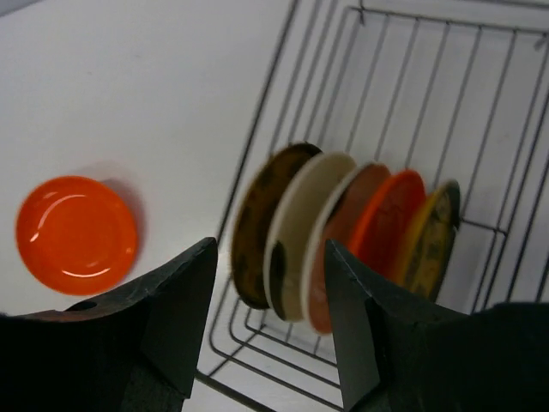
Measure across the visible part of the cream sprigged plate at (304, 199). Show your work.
Actual size ≈ 12.2 cm
Edge pixels: (273, 308), (327, 154)
Apparent size = √((327 - 273)² + (308 - 154)²) = 163 px
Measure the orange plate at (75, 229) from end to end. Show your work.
Actual size ≈ 15.1 cm
Edge pixels: (76, 177), (76, 294)
Apparent size = 294 - 177 = 117 px
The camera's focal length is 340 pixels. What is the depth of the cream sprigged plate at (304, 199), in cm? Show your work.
Depth = focal length × actual size / apparent size = 340 × 12.2 / 163 = 25.4 cm
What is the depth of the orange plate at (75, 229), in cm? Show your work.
Depth = focal length × actual size / apparent size = 340 × 15.1 / 117 = 43.9 cm
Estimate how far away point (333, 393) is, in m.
0.341
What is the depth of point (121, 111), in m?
0.446
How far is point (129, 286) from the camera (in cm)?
9.1
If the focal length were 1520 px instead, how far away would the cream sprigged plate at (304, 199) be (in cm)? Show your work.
Depth = focal length × actual size / apparent size = 1520 × 12.2 / 163 = 113.8 cm
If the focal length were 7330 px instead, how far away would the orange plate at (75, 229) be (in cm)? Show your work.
Depth = focal length × actual size / apparent size = 7330 × 15.1 / 117 = 946.0 cm
